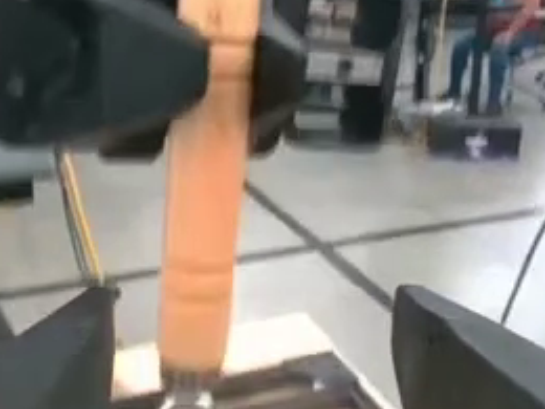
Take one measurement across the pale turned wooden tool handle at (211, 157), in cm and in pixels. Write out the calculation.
Real span: about 1.7 cm
Opposite edges: (169, 155), (247, 160)
Span in pixels = sqrt((247 - 169)^2 + (160 - 155)^2) = 78 px
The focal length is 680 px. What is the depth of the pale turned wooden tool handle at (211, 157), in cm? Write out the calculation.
Distance from the camera = focal length * real span / span in pixels = 680 * 1.7 / 78 = 14.8 cm
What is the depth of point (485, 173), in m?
4.069
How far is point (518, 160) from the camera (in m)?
4.258
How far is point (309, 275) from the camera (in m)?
2.907
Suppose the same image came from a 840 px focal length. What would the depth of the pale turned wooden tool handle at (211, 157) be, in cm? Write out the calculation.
Distance from the camera = focal length * real span / span in pixels = 840 * 1.7 / 78 = 18.3 cm
